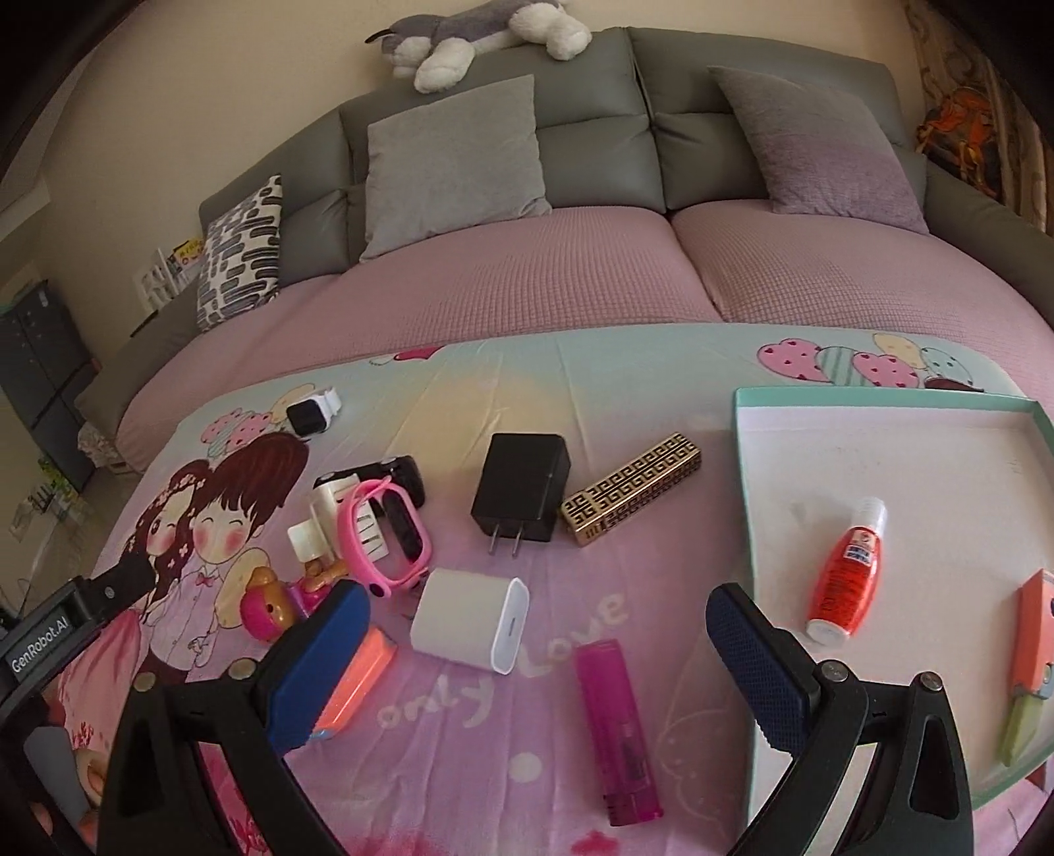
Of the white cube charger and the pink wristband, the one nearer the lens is the white cube charger.
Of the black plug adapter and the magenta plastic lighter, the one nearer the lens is the magenta plastic lighter.
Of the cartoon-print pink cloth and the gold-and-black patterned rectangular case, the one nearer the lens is the cartoon-print pink cloth.
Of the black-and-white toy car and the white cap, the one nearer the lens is the white cap.
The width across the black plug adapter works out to 0.043 m.
